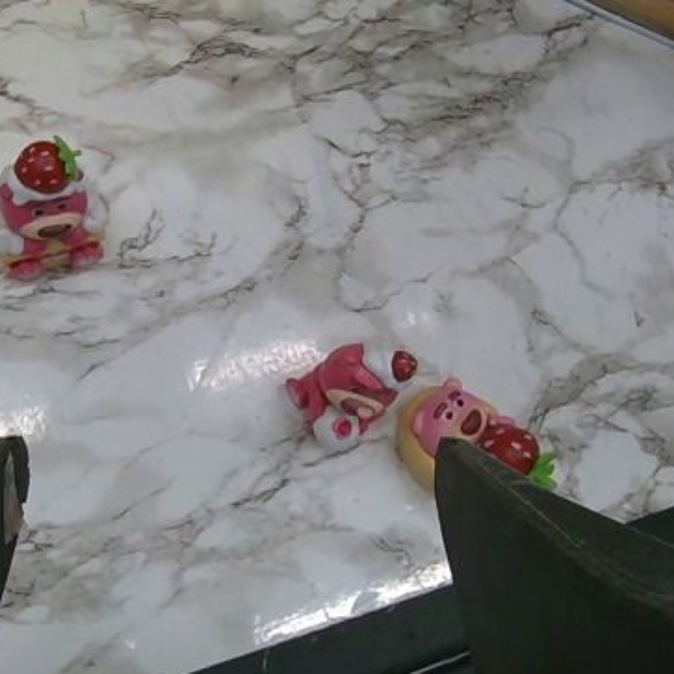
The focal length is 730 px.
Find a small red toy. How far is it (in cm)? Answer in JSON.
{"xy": [351, 388], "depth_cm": 32.3}
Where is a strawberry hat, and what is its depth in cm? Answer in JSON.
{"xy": [45, 171], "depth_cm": 28.5}
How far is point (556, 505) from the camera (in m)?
0.103
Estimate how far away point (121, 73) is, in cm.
38.0
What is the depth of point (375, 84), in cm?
42.1
